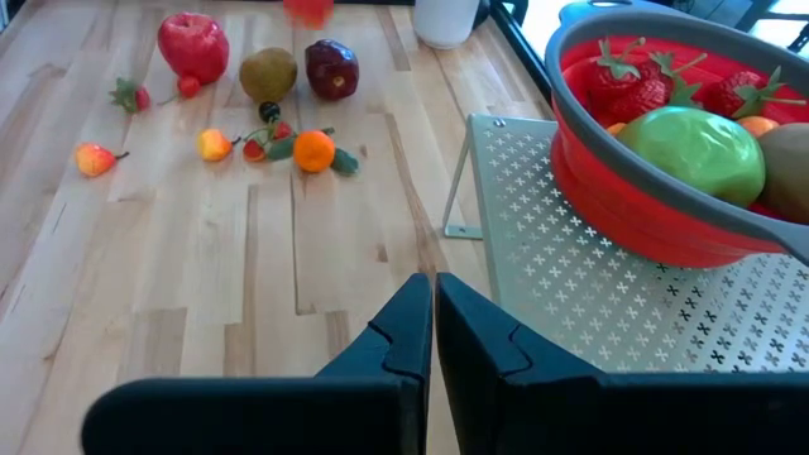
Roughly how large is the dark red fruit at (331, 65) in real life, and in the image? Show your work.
Actual size ~ 6.8 cm
Edge pixels: (331, 41), (331, 99)
Size in the image = 99 - 41 = 58 px
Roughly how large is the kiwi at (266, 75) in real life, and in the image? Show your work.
Actual size ~ 6.5 cm
Edge pixels: (239, 75), (296, 75)
Size in the image = 296 - 239 = 57 px
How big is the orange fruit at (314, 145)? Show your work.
Actual size ~ 4.3 cm
Edge pixels: (314, 130), (314, 172)
Size in the image = 172 - 130 = 42 px
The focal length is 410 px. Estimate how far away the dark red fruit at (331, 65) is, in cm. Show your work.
Depth = focal length * actual size / size in the image = 410 * 6.8 / 58 = 48.1 cm
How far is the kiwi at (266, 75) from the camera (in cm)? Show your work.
Depth = focal length * actual size / size in the image = 410 * 6.5 / 57 = 46.8 cm
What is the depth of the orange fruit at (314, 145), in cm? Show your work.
Depth = focal length * actual size / size in the image = 410 * 4.3 / 42 = 42.0 cm
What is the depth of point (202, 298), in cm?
34.5
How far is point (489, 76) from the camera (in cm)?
60.6
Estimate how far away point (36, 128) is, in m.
0.44
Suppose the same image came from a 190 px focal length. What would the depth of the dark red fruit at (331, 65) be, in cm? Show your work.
Depth = focal length * actual size / size in the image = 190 * 6.8 / 58 = 22.3 cm
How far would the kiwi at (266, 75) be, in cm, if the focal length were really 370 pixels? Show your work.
Depth = focal length * actual size / size in the image = 370 * 6.5 / 57 = 42.2 cm
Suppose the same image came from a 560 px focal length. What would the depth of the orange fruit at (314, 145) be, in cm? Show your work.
Depth = focal length * actual size / size in the image = 560 * 4.3 / 42 = 57.3 cm
